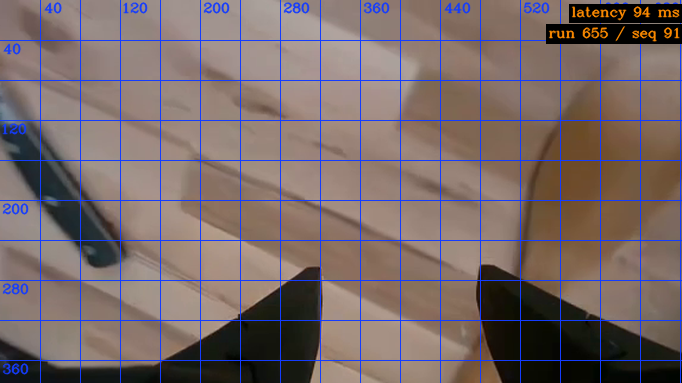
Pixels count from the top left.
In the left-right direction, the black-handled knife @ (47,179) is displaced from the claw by 0.21 metres to the left.
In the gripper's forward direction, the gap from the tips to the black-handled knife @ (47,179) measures 0.13 metres.
